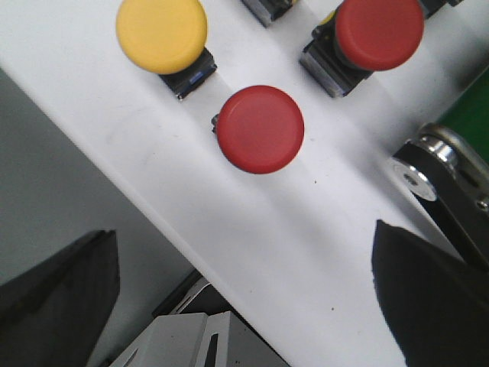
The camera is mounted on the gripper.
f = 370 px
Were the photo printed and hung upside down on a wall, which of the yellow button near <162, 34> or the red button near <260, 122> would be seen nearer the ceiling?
the red button
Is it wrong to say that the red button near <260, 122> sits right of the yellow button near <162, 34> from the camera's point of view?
no
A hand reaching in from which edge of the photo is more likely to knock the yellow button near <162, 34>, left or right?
left
